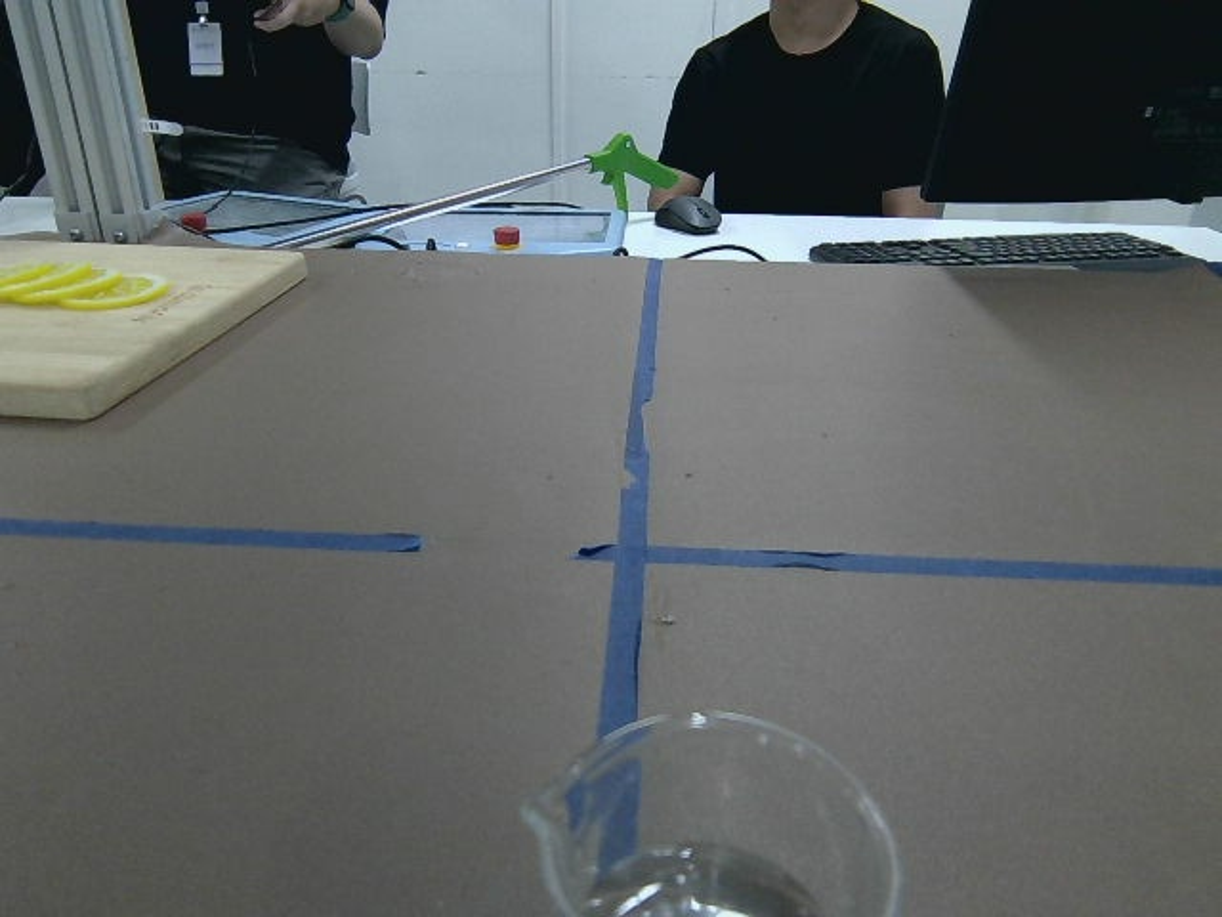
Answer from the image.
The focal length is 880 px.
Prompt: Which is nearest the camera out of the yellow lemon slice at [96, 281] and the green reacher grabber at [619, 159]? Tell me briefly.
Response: The yellow lemon slice.

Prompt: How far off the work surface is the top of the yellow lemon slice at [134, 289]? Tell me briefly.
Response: Its top is 2.1 cm up.

